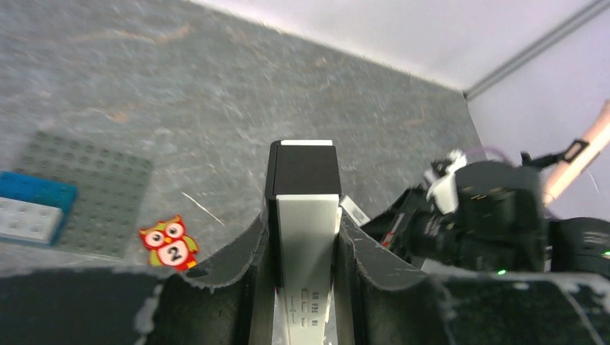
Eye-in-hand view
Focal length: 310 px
the spot at (211, 233)-to-spot at (275, 109) depth gap - 13.8 cm
estimated depth of the spot at (467, 111) - 87.6 cm
the spot at (544, 25) depth - 75.2 cm
